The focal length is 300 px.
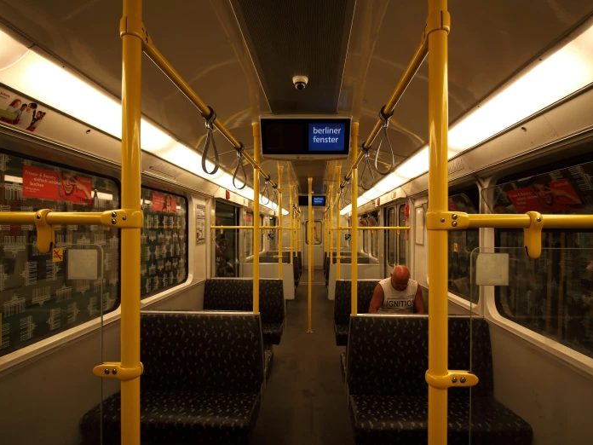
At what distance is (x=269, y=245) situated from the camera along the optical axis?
1261 centimetres

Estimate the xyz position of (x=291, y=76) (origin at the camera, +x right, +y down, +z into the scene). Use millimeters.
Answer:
(-29, -995, 2053)

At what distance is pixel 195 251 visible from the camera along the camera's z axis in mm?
4651

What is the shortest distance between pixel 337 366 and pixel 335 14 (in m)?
3.73

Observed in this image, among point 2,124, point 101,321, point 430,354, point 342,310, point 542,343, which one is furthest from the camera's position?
point 342,310

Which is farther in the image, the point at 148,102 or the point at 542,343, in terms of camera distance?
the point at 148,102

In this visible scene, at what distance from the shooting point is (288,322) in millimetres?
5697

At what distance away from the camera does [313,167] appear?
5.67m

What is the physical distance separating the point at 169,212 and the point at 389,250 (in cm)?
448

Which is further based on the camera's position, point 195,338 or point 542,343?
point 195,338

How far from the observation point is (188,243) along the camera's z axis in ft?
15.0

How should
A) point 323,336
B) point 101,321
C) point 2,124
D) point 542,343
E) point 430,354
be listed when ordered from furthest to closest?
point 323,336 > point 542,343 > point 2,124 > point 101,321 > point 430,354

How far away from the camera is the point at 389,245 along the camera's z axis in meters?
6.48

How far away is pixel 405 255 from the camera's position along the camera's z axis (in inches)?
204

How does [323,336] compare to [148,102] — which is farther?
[323,336]

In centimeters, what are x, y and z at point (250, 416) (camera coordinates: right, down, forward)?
(-31, 134, 208)

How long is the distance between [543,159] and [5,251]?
3577 mm

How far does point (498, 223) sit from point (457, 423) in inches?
72.4

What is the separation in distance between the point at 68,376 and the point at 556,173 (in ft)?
11.9

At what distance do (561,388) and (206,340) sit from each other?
229 cm

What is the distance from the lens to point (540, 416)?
1.66 m

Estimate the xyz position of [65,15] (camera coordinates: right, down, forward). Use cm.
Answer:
(-106, -95, 142)

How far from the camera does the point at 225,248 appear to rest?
626 cm
